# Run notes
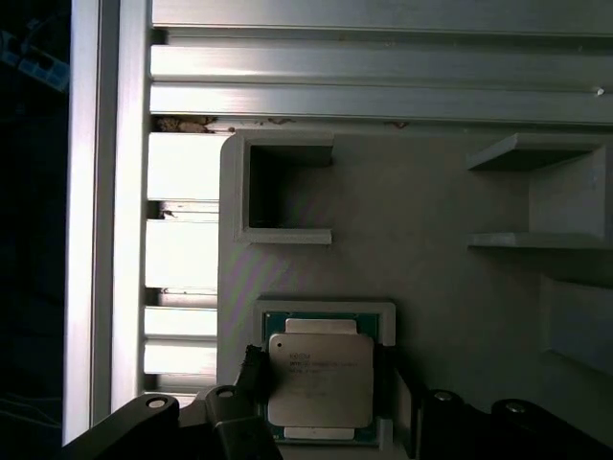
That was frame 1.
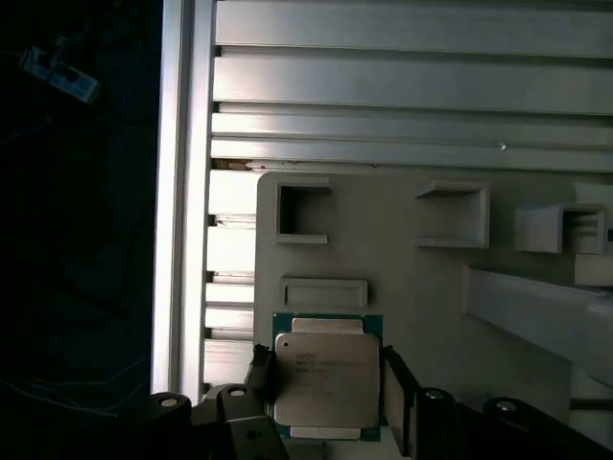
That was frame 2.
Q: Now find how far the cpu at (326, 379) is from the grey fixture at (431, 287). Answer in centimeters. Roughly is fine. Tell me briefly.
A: Best guess: 13 centimetres.
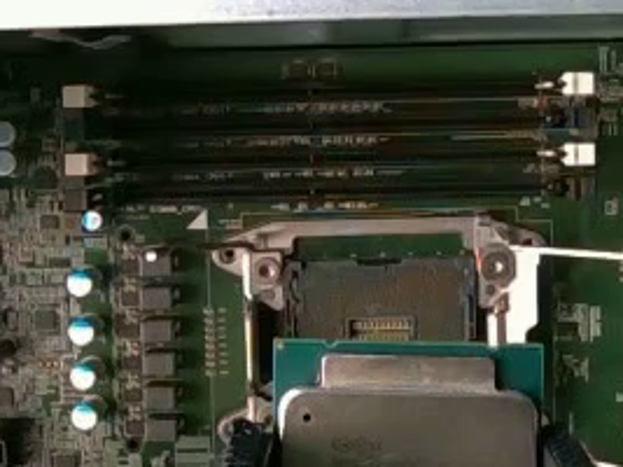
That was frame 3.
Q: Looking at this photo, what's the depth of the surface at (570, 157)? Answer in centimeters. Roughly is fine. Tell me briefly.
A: Somewhere near 27 centimetres.
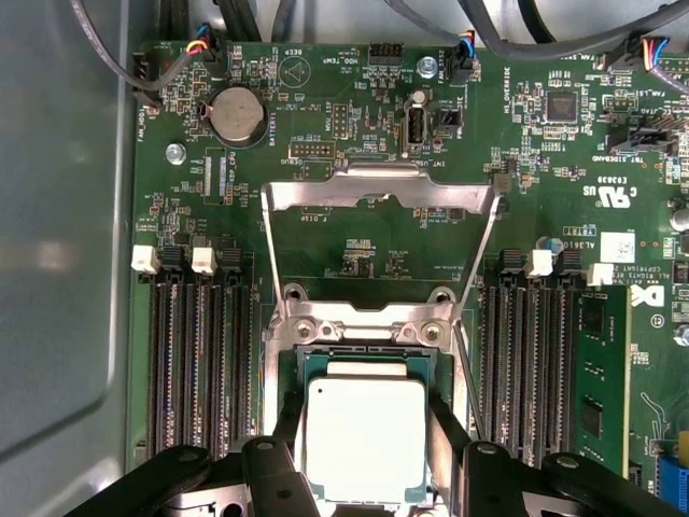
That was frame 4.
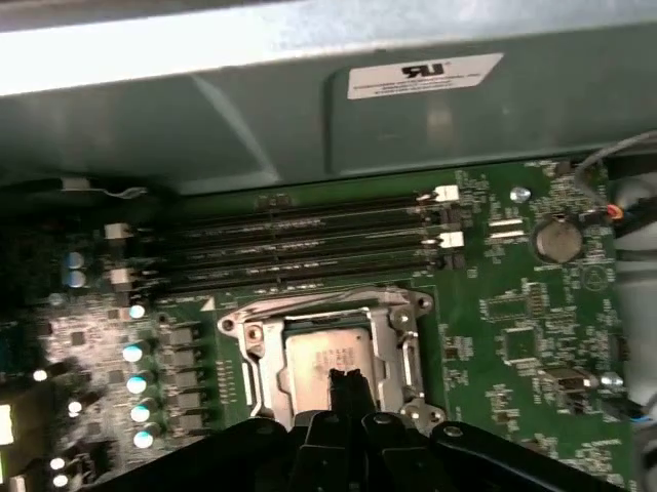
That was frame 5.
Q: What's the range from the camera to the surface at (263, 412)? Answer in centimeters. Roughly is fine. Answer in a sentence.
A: I'd say 20 centimetres.
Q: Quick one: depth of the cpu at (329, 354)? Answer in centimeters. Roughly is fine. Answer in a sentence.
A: It's 19 centimetres away.
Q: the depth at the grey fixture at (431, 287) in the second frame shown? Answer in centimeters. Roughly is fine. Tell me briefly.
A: Close to 26 centimetres.
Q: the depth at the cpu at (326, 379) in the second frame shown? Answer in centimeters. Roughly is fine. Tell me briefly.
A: 15 centimetres, roughly.
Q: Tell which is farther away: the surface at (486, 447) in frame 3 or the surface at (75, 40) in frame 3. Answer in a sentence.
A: The surface at (75, 40) in frame 3 is farther.
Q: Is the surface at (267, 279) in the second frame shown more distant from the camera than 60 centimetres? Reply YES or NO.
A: NO
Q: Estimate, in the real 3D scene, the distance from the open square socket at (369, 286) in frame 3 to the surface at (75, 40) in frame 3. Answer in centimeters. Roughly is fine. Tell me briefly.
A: Approximately 12 centimetres.
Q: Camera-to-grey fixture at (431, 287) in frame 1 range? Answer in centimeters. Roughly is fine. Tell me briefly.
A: About 16 centimetres.
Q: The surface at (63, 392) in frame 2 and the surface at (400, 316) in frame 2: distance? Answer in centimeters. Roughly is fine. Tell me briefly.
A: 123 centimetres
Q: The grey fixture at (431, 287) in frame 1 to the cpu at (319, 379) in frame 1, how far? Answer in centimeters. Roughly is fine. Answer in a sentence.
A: They're about 6 centimetres apart.
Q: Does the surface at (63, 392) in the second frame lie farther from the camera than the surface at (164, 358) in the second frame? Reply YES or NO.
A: YES
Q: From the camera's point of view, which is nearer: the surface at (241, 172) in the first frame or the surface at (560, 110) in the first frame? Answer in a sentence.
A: The surface at (241, 172) in the first frame is in front.
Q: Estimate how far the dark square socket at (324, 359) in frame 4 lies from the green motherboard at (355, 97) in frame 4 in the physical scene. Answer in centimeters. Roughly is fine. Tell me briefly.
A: Roughly 10 centimetres.
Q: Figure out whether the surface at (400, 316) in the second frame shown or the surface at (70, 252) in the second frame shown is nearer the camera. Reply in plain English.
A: Should be the surface at (400, 316) in the second frame shown.
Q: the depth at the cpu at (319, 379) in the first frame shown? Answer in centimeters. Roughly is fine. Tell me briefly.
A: Roughly 15 centimetres from the viewpoint.
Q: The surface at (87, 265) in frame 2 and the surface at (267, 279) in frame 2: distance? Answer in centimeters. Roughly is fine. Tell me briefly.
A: approx 104 centimetres
